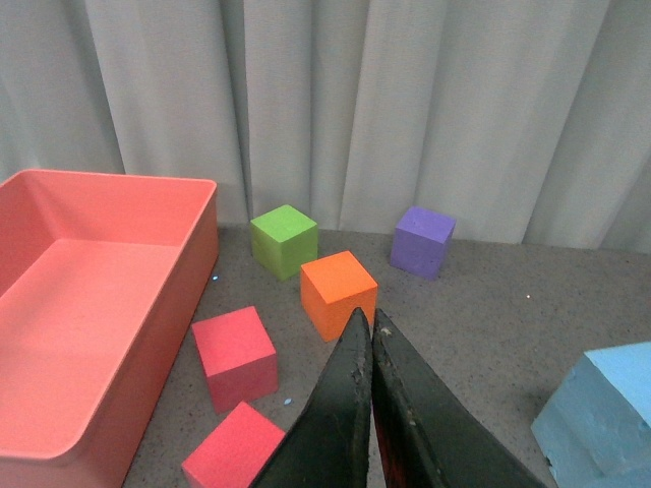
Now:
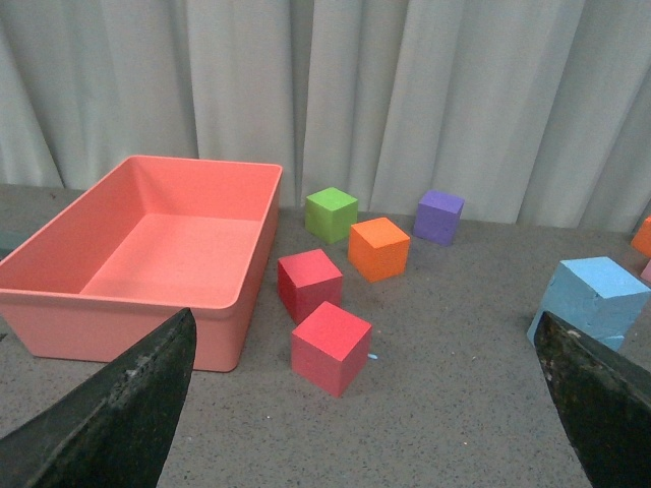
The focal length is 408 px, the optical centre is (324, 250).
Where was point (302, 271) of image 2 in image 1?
[220, 348]
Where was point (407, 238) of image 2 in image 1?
[374, 285]
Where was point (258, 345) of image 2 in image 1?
[157, 452]
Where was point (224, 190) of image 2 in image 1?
[149, 211]
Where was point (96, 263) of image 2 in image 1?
out of view
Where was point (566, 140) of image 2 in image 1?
[589, 143]
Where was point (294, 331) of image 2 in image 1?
[186, 462]
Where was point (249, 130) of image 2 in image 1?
[180, 132]
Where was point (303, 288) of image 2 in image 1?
[218, 375]
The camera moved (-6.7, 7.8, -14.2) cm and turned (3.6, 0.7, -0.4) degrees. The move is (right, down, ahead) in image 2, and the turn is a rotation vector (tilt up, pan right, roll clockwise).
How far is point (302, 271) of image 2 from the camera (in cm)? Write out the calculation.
In image 1: (220, 348)
Lens distortion: small
Corrected for the turn = (220, 348) rotated by (-3.6, -0.7, 0.4) degrees = (212, 375)
Parallax in y = 375 - 271 = 104 px
Pixels from centre = 375 - 250 = 125 px
Depth = (focal length * move down - pixels from centre * move ahead) / parallax = (408 * 7.8 - 125 * (-14.2)) / 104 = (3182.4 - (-1775)) / 104 = 4957.4 / 104 = 47.7 cm
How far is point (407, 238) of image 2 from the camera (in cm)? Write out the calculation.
In image 1: (374, 285)
Lens distortion: small
Corrected for the turn = (374, 285) rotated by (-3.6, -0.7, 0.4) degrees = (369, 311)
Parallax in y = 311 - 238 = 73 px
Pixels from centre = 311 - 250 = 61 px
Depth = (focal length * move down - pixels from centre * move ahead) / parallax = (408 * 7.8 - 61 * (-14.2)) / 73 = (3182.4 - (-866.2)) / 73 = 4048.6 / 73 = 55.5 cm
